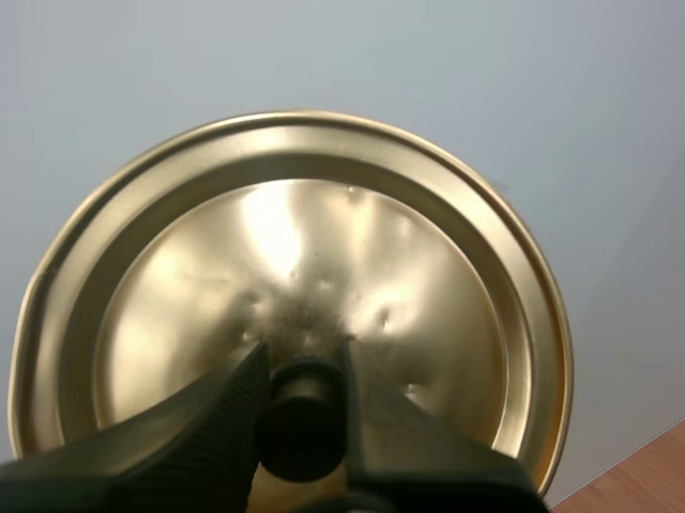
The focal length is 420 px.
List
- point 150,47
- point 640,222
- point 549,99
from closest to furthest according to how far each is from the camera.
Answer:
1. point 150,47
2. point 549,99
3. point 640,222

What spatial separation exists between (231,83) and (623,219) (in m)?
0.373

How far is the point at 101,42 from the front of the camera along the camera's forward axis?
261mm

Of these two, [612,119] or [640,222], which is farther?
[640,222]

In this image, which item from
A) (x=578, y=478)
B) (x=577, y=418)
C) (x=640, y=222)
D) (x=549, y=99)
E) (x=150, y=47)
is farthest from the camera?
(x=578, y=478)

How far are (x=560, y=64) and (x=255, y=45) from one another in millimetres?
237

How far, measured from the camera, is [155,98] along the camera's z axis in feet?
0.912

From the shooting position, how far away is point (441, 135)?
12.85 inches

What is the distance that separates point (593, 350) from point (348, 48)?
406mm

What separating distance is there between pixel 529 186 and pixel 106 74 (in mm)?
330

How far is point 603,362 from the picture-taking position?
47.3 cm

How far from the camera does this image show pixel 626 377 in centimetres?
49.7

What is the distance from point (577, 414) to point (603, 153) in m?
0.317

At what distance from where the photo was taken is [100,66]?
0.872ft

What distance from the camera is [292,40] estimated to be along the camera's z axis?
28.4cm

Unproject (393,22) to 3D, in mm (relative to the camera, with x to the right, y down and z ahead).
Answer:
(31, -165, 294)

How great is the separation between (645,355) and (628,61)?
341 mm

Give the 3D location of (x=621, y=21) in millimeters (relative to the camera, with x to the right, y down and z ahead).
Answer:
(217, -187, 329)

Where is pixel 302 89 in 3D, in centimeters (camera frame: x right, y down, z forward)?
(-3.4, -11.8, 29.5)

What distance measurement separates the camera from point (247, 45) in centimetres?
27.9

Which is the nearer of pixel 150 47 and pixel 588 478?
pixel 150 47

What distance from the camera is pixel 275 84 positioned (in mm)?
290

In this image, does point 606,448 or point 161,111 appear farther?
point 606,448
